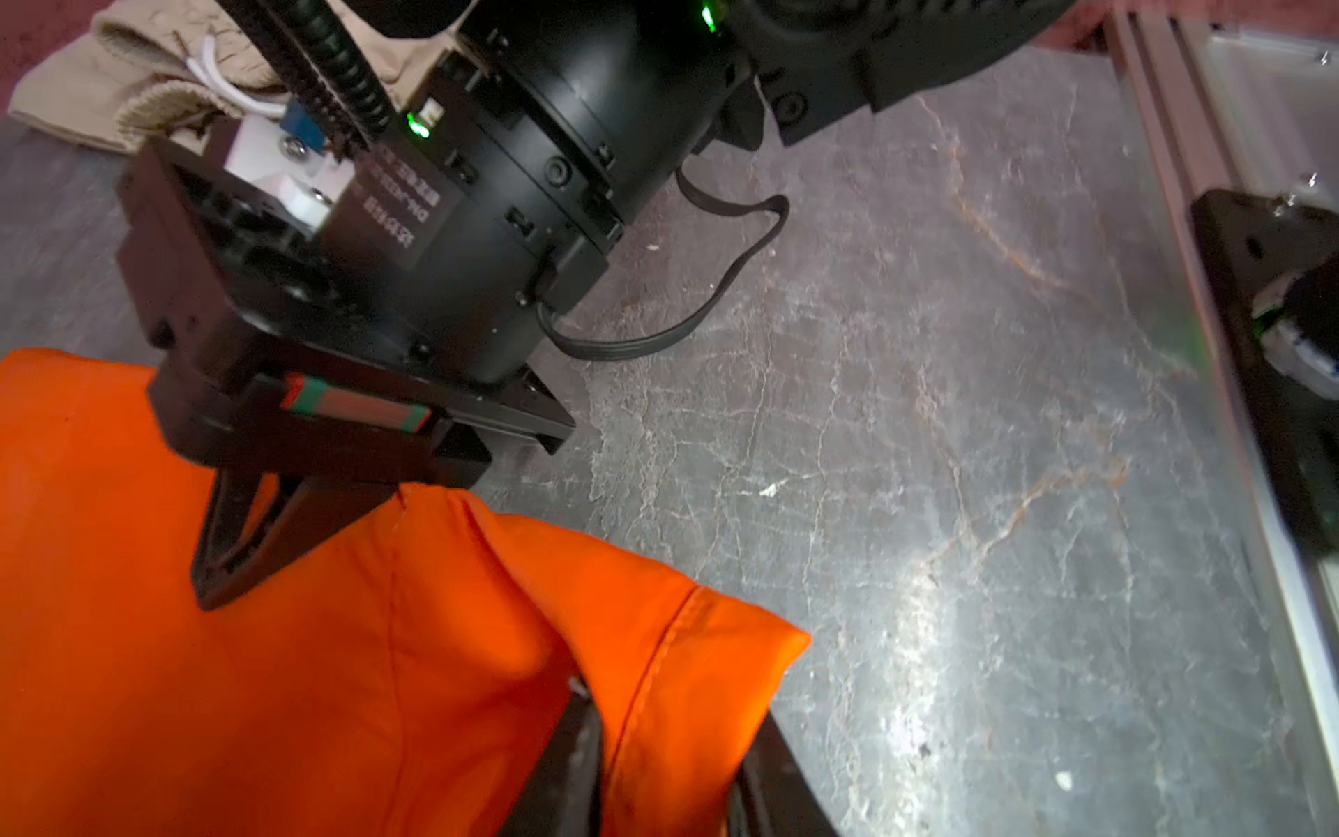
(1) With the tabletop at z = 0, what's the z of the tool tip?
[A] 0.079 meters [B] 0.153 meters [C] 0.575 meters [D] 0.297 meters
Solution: [A] 0.079 meters
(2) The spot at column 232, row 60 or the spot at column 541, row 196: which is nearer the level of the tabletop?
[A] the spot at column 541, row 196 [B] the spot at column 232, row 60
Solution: [B] the spot at column 232, row 60
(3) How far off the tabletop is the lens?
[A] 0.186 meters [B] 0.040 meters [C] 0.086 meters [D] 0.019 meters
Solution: [A] 0.186 meters
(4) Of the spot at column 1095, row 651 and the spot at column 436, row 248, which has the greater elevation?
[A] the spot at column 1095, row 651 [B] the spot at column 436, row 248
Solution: [B] the spot at column 436, row 248
